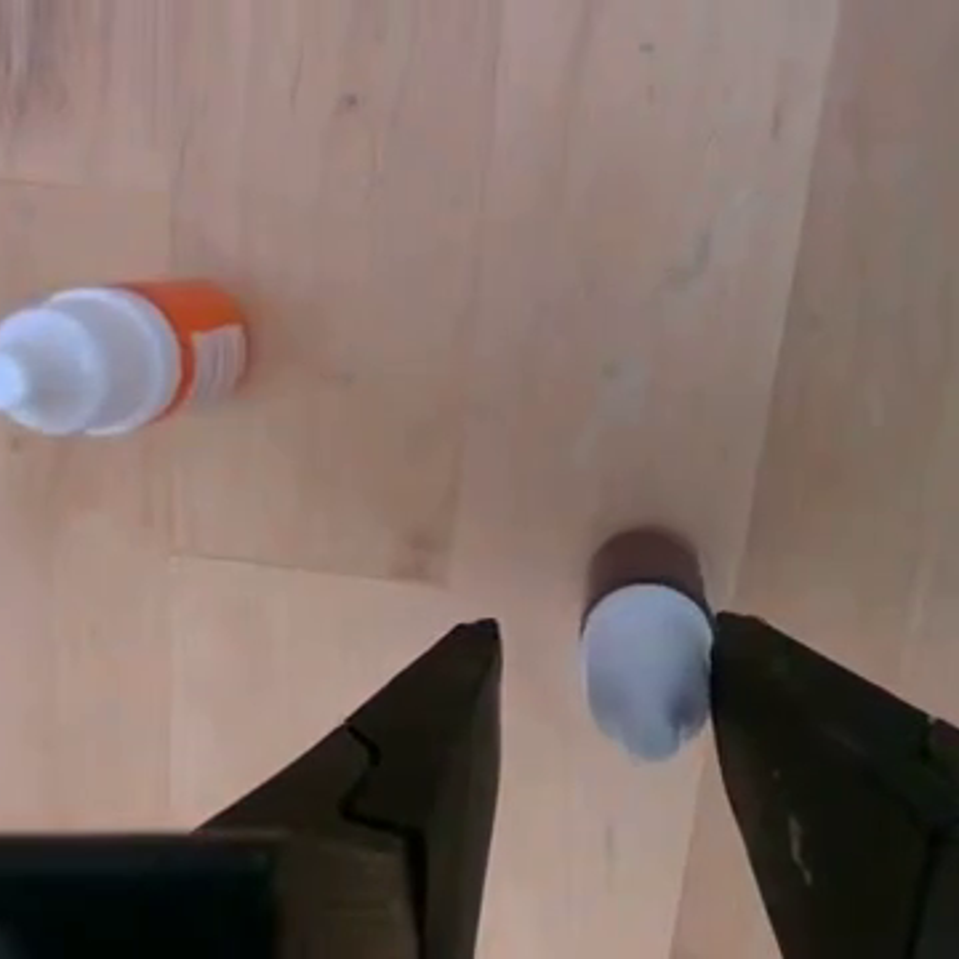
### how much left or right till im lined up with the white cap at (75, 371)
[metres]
0.058 metres left to line up with the white cap at (75, 371).

